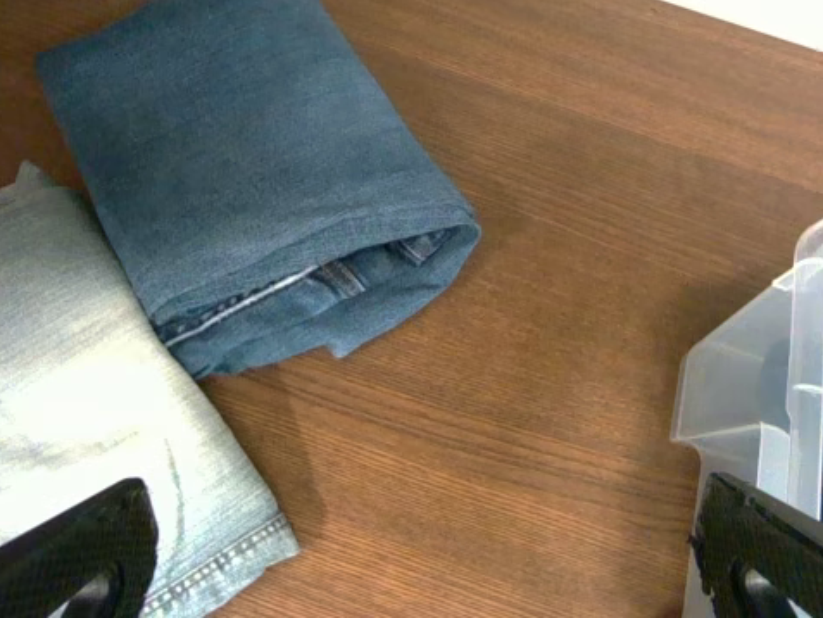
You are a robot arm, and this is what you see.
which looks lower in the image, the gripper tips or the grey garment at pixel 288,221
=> the gripper tips
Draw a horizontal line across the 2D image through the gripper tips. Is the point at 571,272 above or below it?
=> above
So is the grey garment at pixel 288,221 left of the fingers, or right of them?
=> left
